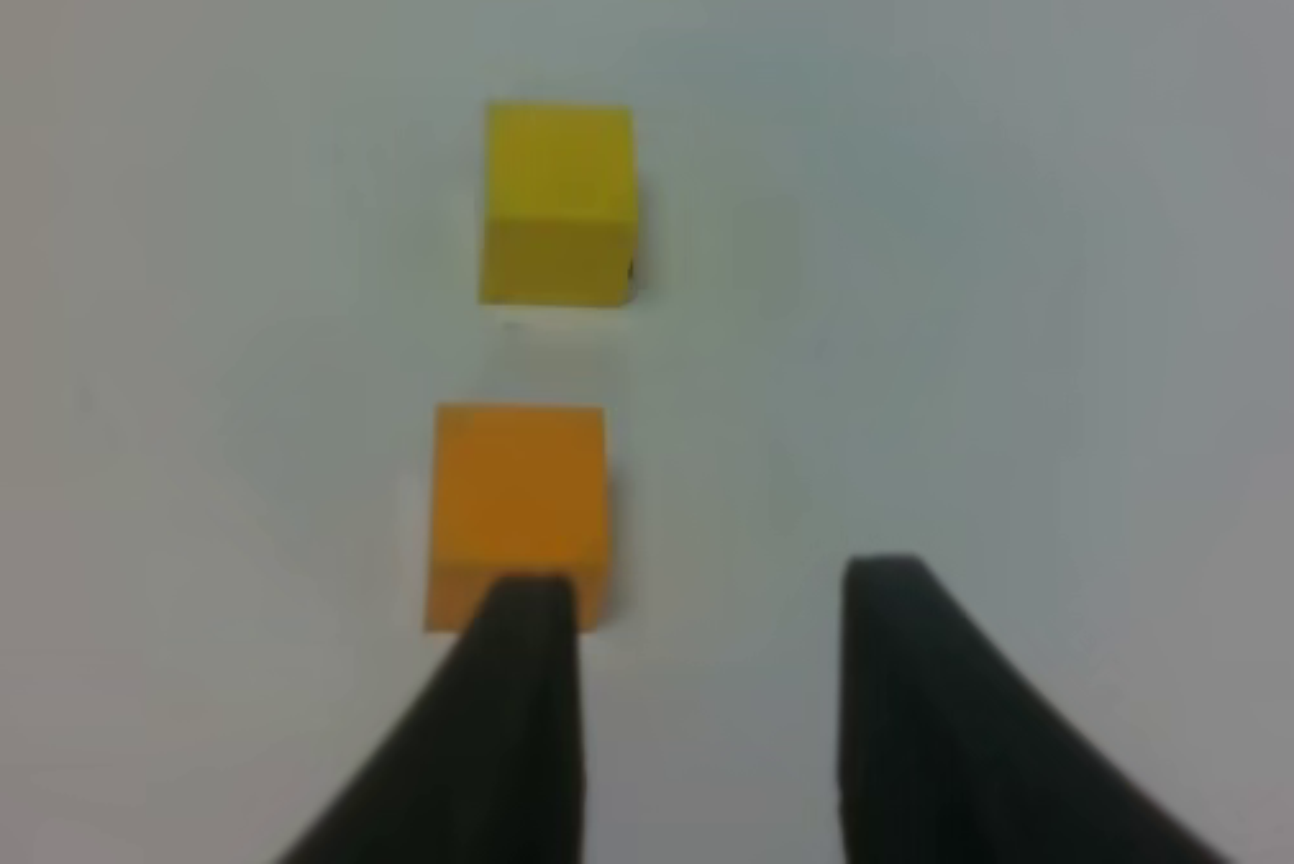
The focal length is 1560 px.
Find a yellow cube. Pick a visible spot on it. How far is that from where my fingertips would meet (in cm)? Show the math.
Where the fingertips would meet: at (675, 639), depth ≈ 12.0 cm
Yellow cube: at (562, 173), depth ≈ 41.0 cm
Forward = object depth - fingertip depth = 41.0 - 12.0 = 29.0 cm
Right of the fingertips ≈ -2.4 cm
Down from the fingertips ≈ -5.0 cm
Straight-line distance = √(forward² + right² + down²) = √(29.0² + (-2.4)² + (-5.0)²) = 29.5 cm
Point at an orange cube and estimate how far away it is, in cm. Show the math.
Pixel: (521, 478)
Opposite edges: (431, 517), (608, 517)
Size in pixels = 608 - 431 = 177 px
True size ≈ 4.0 cm
Distance = focal length · true size / size in pixels = 1560 · 4.0 / 177 = 35.3 cm
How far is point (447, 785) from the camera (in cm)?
8.6
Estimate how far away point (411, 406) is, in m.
0.404
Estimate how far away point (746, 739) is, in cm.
36.4
